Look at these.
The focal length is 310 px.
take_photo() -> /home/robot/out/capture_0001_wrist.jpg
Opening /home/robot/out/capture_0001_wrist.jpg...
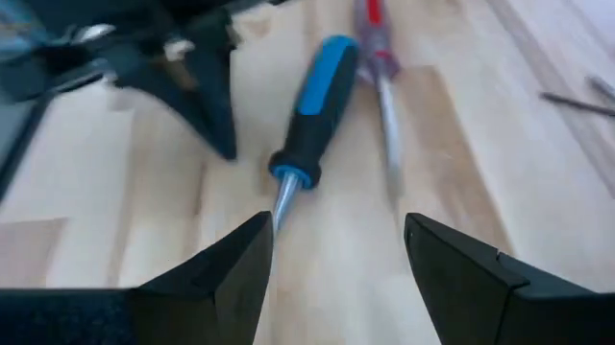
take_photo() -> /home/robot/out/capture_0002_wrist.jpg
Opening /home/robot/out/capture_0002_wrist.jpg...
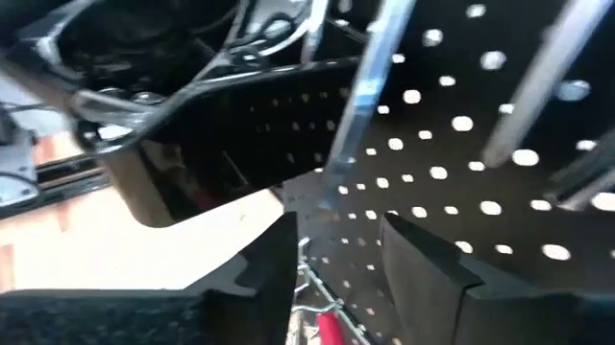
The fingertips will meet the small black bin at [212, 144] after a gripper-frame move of 1.7 in to the left, 1.1 in up and 0.2 in forward.
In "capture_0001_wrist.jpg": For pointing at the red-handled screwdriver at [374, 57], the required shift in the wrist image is up.
